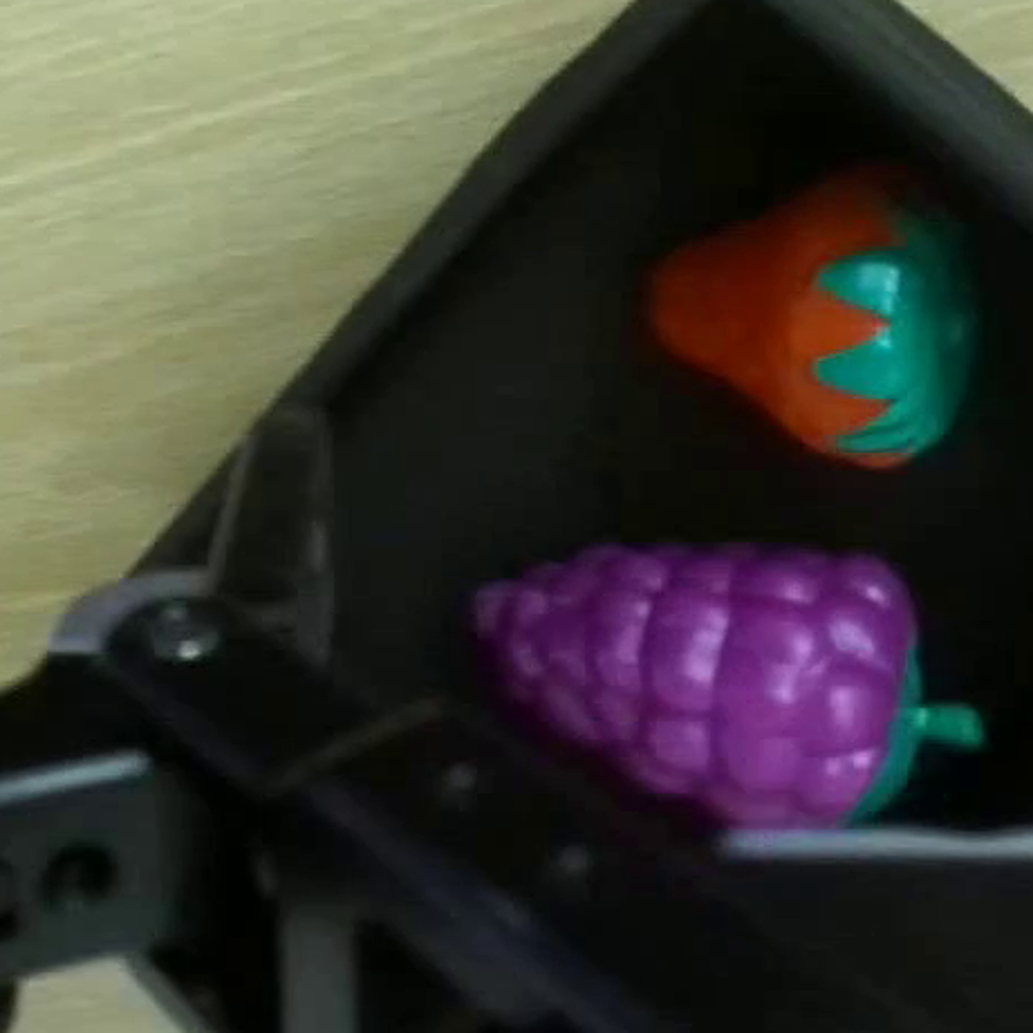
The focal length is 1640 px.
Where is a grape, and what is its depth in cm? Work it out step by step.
Location: (700, 677)
Opposite edges: (500, 685), (917, 685)
Size in the image = 917 - 500 = 417 px
Physical size ≈ 7.1 cm
Distance = focal length × physical size / size in the image = 1640 × 7.1 / 417 = 27.9 cm
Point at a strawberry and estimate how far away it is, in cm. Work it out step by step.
Location: (803, 321)
Opposite edges: (767, 211), (886, 467)
Size in the image = √((886 - 767)² + (467 - 211)²) = 282 px
Physical size ≈ 4.4 cm
Distance = focal length × physical size / size in the image = 1640 × 4.4 / 282 = 25.6 cm
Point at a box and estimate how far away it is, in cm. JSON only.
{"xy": [991, 155], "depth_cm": 23.1}
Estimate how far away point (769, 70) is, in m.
0.269
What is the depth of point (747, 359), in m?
0.258
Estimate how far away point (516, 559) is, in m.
0.306
